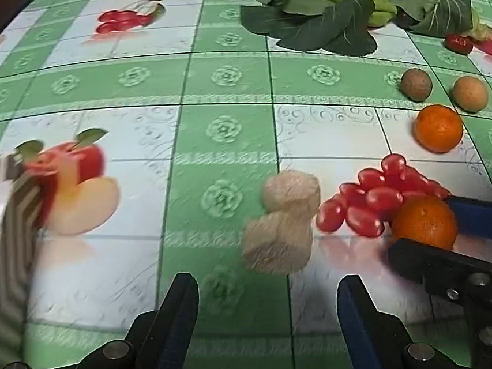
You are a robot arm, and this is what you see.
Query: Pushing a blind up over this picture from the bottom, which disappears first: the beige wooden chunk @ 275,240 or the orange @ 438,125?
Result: the beige wooden chunk
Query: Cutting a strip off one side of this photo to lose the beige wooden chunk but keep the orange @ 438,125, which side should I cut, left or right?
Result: left
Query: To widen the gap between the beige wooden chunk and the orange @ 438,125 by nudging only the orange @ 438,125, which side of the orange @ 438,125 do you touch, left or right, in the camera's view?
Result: left
